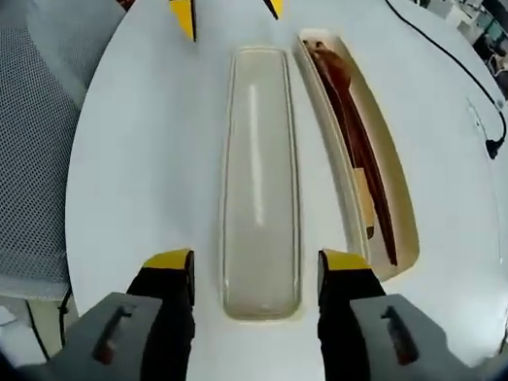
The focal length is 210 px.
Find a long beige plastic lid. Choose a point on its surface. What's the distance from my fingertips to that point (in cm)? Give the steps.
Where the fingertips would meet: pixel (268, 246), depth ≈ 12.8 cm
Long beige plastic lid: pixel (258, 191), depth ≈ 14.3 cm
Forward = object depth - fingertip depth = 14.3 - 12.8 = 1.5 cm
Right of the fingertips ≈ -0.6 cm
Down from the fingertips ≈ -3.4 cm
Straight-line distance = sqrt(forward^2 + right^2 + down^2) = sqrt(1.5^2 + (-0.6)^2 + (-3.4)^2) = 3.8 cm
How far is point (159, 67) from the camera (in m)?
0.188
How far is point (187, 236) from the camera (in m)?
0.132
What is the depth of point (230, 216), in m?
0.137
